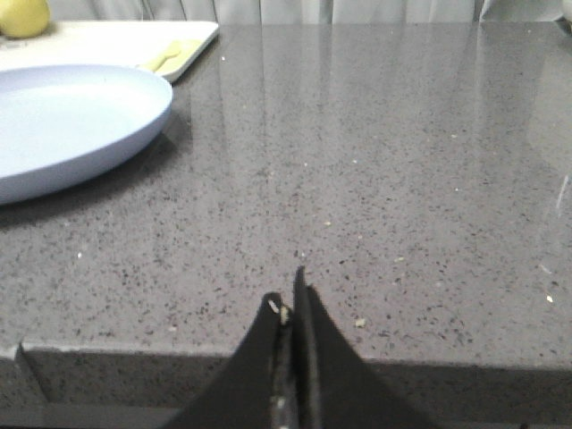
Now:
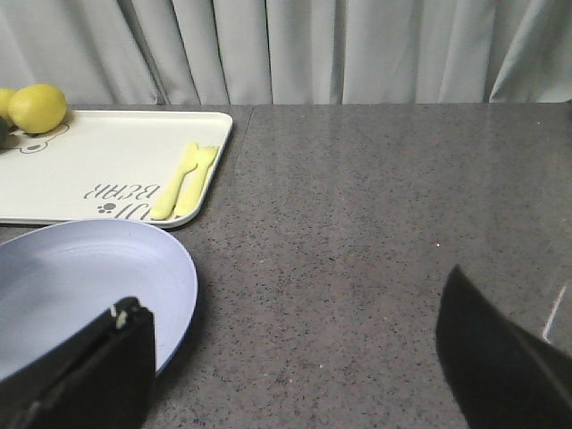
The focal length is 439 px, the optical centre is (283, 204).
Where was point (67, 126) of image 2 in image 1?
[49, 34]
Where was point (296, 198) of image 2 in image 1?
[283, 73]
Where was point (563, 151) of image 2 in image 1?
[555, 47]
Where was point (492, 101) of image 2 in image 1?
[482, 20]
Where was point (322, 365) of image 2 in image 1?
[307, 165]
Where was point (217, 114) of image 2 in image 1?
[202, 22]
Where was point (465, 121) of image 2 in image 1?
[456, 31]
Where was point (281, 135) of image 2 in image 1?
[269, 40]
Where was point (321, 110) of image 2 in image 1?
[310, 27]
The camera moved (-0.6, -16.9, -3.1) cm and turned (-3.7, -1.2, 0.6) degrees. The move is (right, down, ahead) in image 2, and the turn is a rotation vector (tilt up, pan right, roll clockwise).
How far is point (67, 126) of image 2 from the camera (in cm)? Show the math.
In image 1: (49, 34)
Lens distortion: small
With the camera's turn undone = (49, 34) rotated by (3.7, 1.2, -0.6) degrees = (53, 5)
Parallax in y = 5 - 126 = -121 px
Pixels from centre = 5 - 204 = -199 px
Depth = (focal length · move down - pixels from centre · move ahead) / parallax = (439 · (-16.9) - (-199) · (-3.1)) / (-121) = (-7419.1 - 616.9) / (-121) = -8036 / (-121) = 66.4 cm
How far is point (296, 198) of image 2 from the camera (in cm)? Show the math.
In image 1: (283, 73)
Lens distortion: small
With the camera's turn undone = (283, 73) rotated by (3.7, 1.2, -0.6) degrees = (291, 41)
Parallax in y = 41 - 198 = -157 px
Pixels from centre = 41 - 204 = -163 px
Depth = (focal length · move down - pixels from centre · move ahead) / parallax = (439 · (-16.9) - (-163) · (-3.1)) / (-157) = (-7419.1 - 505.3) / (-157) = -7924.4 / (-157) = 50.5 cm
